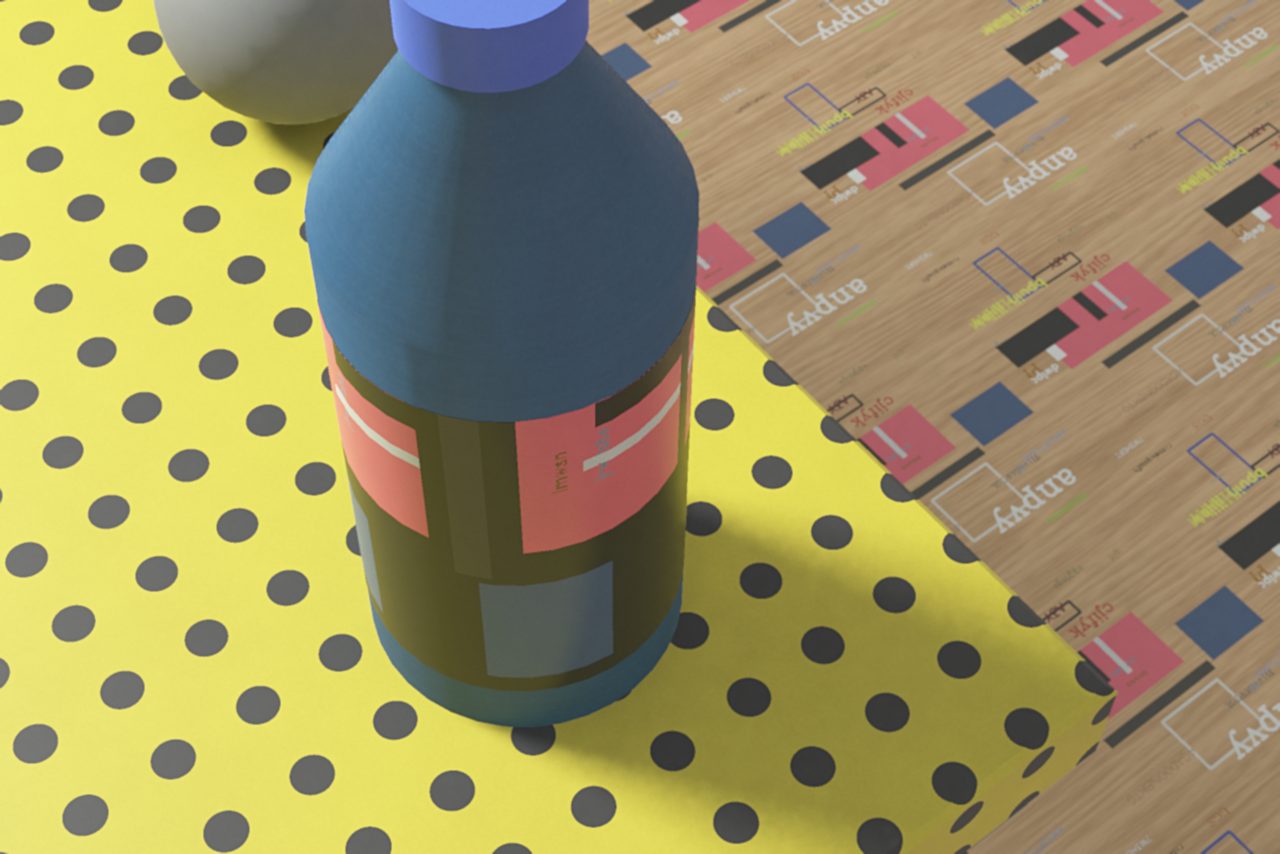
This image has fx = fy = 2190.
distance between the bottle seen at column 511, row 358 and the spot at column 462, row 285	1.4 cm
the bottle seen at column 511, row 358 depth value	34.9 cm
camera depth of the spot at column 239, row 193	53.3 cm
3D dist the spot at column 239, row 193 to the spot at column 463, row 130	21.2 cm
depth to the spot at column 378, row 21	51.1 cm
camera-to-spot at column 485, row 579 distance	40.2 cm
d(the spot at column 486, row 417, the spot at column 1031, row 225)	124.1 cm
